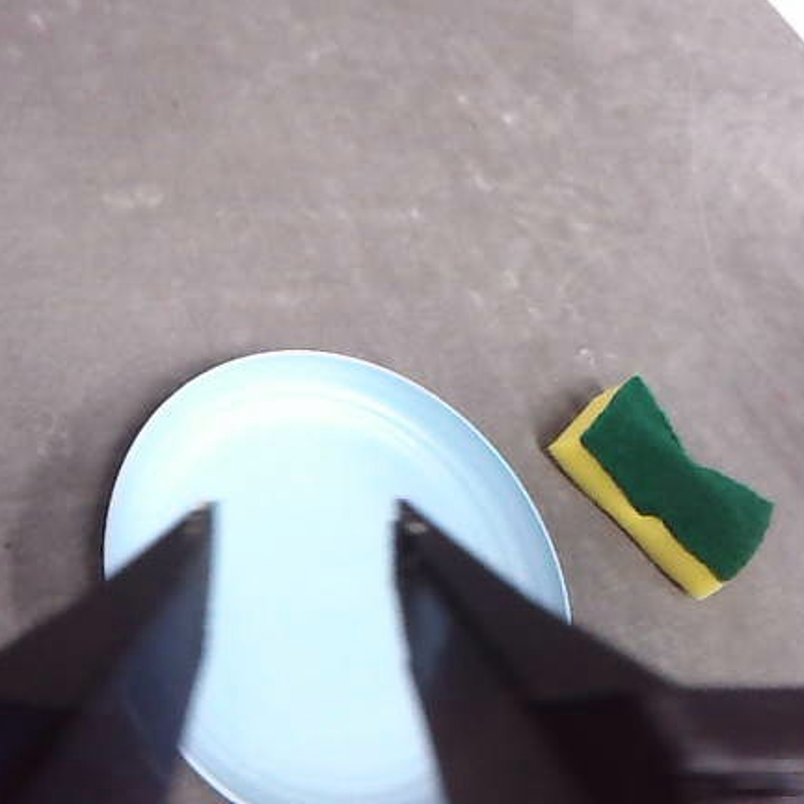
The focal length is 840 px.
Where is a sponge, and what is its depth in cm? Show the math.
Pixel: (696, 523)
Edges: (623, 529), (691, 460)
Size in the image = sqrt((691 - 623)**2 + (529 - 460)**2) = 97 px
Actual size ~ 5.0 cm
Distance = focal length * actual size / size in the image = 840 * 5.0 / 97 = 43.3 cm
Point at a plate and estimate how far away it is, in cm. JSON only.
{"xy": [304, 442], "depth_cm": 38.8}
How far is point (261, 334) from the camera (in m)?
0.42
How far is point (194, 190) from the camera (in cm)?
45.9
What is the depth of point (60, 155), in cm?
43.5
